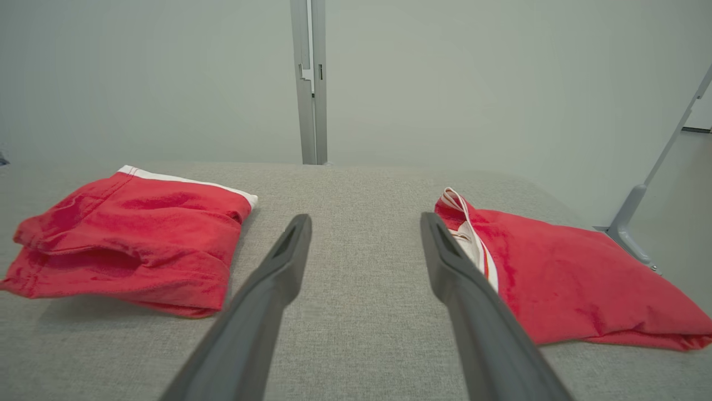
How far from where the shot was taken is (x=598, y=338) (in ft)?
0.710

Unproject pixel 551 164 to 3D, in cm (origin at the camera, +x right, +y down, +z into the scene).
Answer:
(55.4, -9.6, 75.3)

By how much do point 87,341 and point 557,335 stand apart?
0.361 m

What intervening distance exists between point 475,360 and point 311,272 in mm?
209

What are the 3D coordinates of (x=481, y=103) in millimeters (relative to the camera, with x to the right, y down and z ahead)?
(312, -232, 660)

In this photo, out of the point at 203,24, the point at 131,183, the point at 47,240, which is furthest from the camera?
the point at 203,24

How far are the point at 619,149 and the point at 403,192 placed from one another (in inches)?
30.06

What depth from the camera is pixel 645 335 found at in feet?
0.710

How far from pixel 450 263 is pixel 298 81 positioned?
65.2 cm

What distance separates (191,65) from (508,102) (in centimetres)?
75.6

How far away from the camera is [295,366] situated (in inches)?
7.52

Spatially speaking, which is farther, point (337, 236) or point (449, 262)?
point (337, 236)

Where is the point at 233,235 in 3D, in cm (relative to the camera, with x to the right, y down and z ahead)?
(-11.2, 3.4, 25.4)

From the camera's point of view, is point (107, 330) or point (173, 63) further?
point (173, 63)

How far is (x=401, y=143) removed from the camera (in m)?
0.720

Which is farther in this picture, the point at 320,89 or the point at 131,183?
the point at 320,89

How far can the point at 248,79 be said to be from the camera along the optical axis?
25.17 inches

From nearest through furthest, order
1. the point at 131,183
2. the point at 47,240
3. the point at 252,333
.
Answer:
the point at 252,333
the point at 47,240
the point at 131,183

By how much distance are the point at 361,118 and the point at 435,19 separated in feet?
0.861

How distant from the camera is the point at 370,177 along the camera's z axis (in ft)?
1.384

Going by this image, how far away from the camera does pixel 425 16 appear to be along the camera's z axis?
22.18 inches

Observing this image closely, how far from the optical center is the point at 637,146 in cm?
72.6

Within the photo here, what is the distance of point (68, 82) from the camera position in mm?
623
